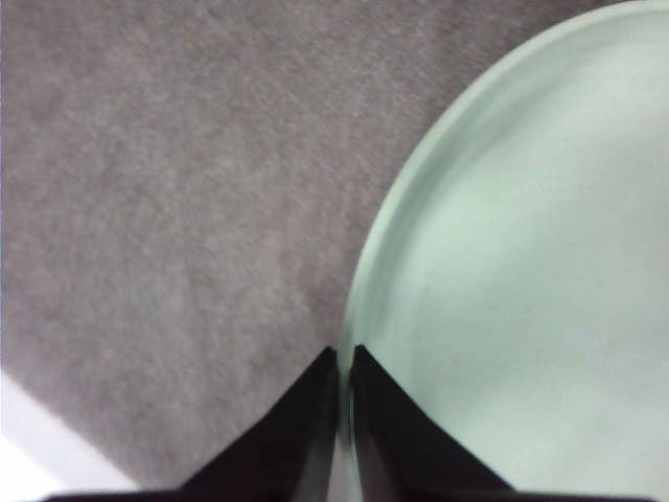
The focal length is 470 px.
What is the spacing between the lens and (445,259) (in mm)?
145

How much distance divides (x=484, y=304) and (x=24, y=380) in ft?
0.542

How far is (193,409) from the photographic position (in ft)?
0.570

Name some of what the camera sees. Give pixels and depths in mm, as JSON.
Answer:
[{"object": "green plate", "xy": [522, 261], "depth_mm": 152}]

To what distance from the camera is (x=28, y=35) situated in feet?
0.542

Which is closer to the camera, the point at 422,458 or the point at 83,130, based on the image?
the point at 422,458

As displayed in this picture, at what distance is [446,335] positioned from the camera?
148 mm

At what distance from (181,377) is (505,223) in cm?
12.5

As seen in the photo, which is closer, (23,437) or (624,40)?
(624,40)

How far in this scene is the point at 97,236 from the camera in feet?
0.557

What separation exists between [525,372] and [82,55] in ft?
0.611

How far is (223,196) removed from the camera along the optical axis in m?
0.168

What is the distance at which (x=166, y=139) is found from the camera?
0.550 feet

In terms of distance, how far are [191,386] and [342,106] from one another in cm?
11.4

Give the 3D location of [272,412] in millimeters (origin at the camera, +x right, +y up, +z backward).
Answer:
(-13, -31, -89)

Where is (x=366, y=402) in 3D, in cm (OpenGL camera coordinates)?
(0.5, -3.0, -9.4)

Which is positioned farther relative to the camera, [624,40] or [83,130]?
[83,130]

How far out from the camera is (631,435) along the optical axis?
0.537 feet
